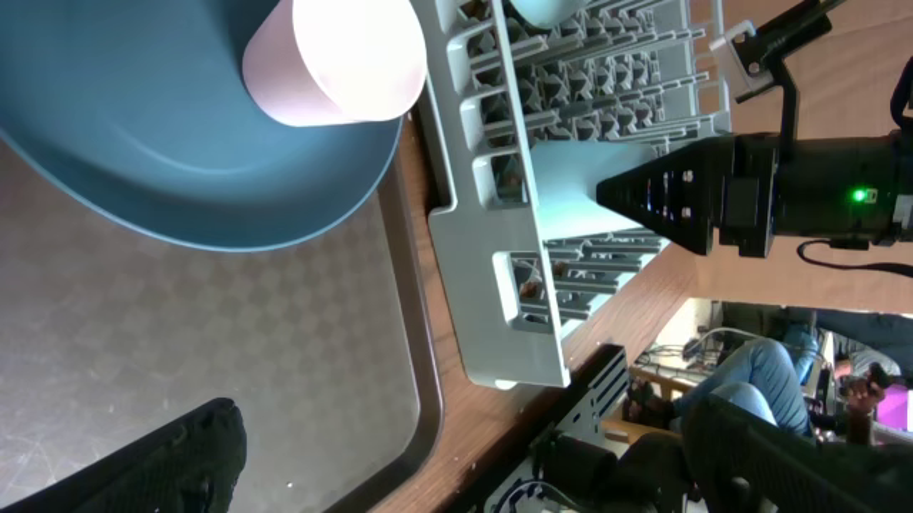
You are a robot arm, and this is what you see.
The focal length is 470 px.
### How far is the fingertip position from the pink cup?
17.8 cm

